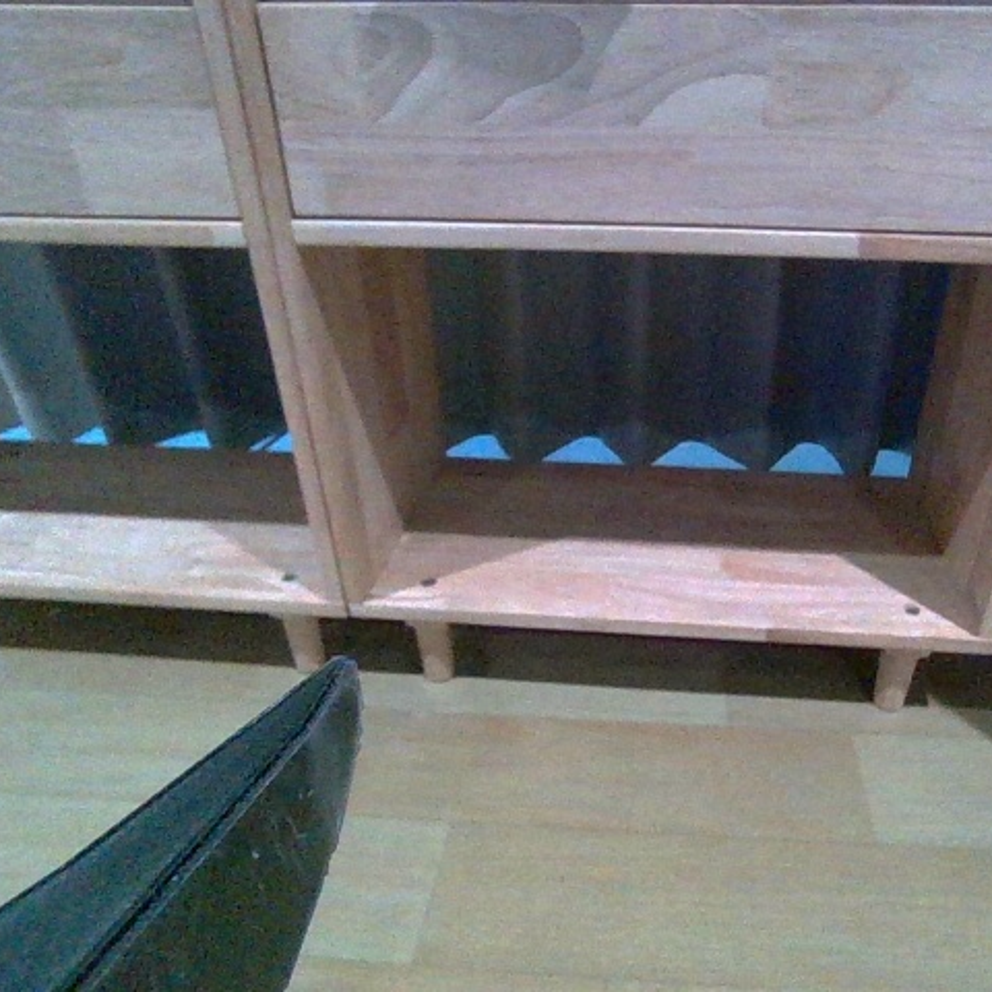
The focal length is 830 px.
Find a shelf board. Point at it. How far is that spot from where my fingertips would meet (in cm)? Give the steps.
Where the fingertips would meet: at (687, 690), depth ≈ 10.0 cm
Shelf board: at (674, 552), depth ≈ 84.8 cm
Forward = object depth - fingertip depth = 84.8 - 10.0 = 74.8 cm
Right of the fingertips ≈ 4.6 cm
Down from the fingertips ≈ 2.6 cm
Total distance = sqrt(forward^2 + right^2 + down^2) = sqrt(74.8^2 + 4.6^2 + 2.6^2) = 75.0 cm
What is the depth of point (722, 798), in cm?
72.3
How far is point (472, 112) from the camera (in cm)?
51.7
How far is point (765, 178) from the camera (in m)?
0.52
